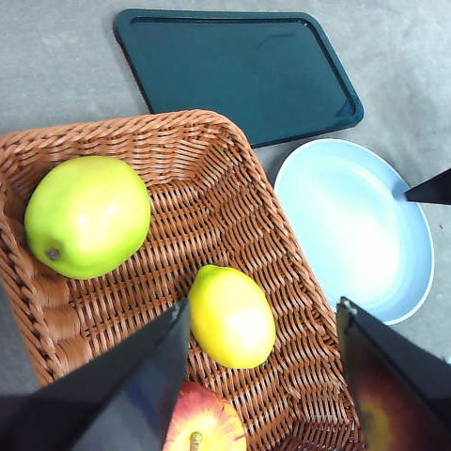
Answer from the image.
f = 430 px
Is the plate or is the lemon the farther one from the camera?
(A) the plate
(B) the lemon
Answer: (A) the plate
Need the closer of the flat dark tray and the green apple located at (88, 216) to the camera.
(A) the flat dark tray
(B) the green apple
Answer: (B) the green apple
What's the z-distance of the red-yellow apple located at (203, 427) from the camera?
(A) 50.5cm
(B) 11.4cm
(C) 24.0cm
(D) 5.4cm
Answer: (C) 24.0cm
